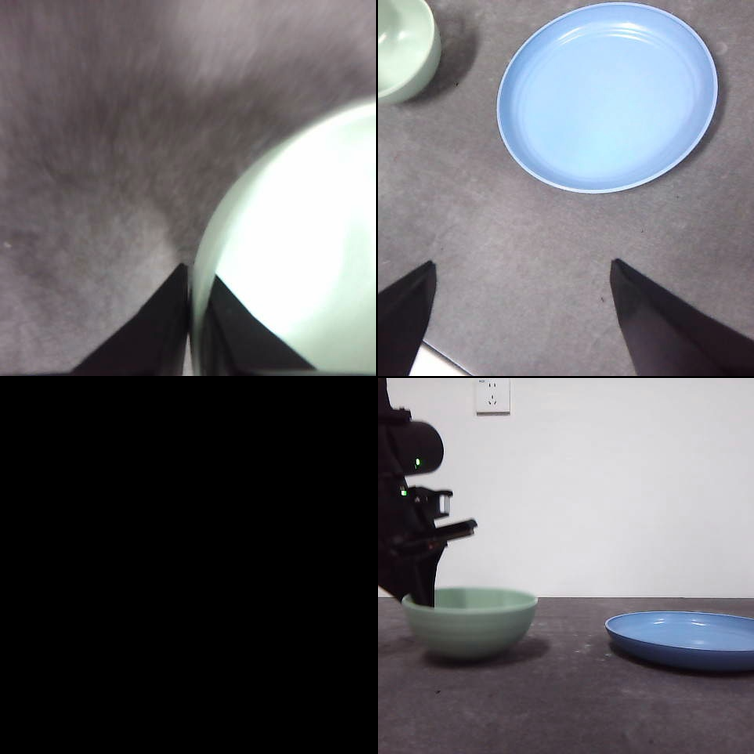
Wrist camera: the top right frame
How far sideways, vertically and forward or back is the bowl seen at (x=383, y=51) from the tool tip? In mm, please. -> 173 mm left; 70 mm up; 372 mm forward
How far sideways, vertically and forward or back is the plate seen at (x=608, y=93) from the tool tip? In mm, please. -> 87 mm right; 31 mm up; 261 mm forward
